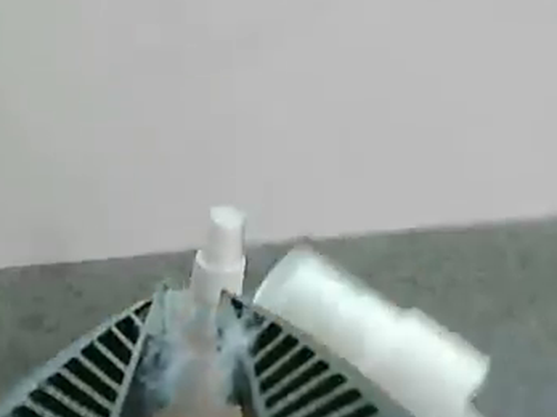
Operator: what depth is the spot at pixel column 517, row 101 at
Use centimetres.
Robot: 55.1
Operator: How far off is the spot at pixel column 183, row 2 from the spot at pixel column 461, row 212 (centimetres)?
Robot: 28.5
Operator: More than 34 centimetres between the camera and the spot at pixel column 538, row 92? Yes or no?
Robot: yes
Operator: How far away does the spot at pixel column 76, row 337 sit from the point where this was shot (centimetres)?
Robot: 44.6
